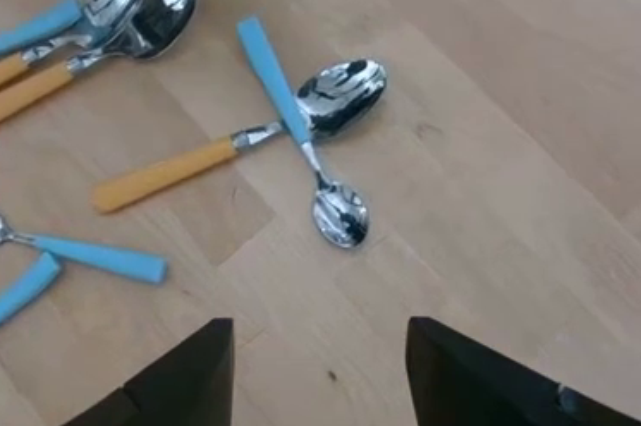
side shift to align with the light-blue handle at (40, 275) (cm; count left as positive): 15
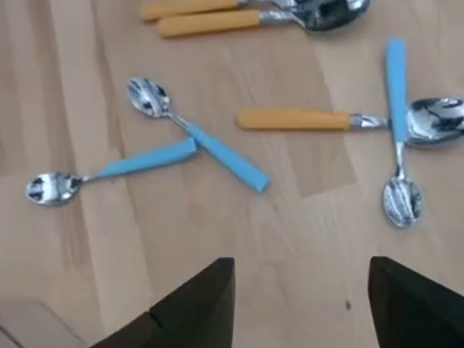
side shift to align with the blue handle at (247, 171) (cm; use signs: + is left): 2
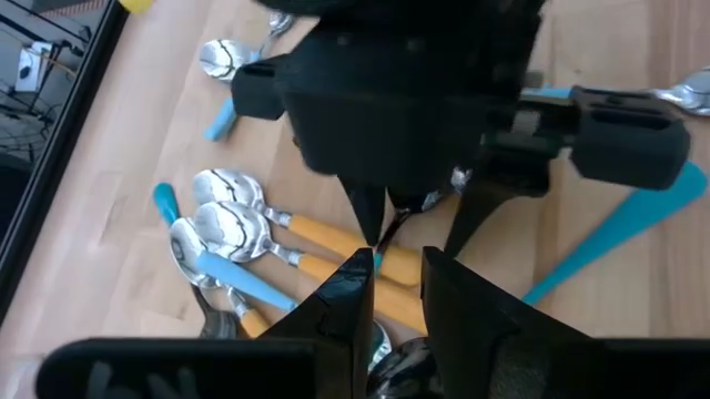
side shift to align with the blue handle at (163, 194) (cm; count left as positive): 19
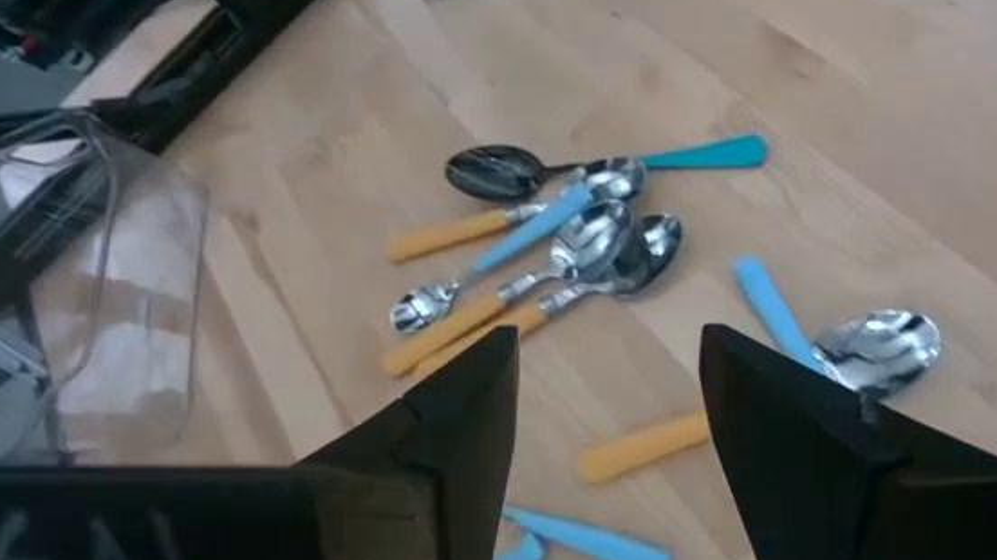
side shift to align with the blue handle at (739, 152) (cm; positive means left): -10
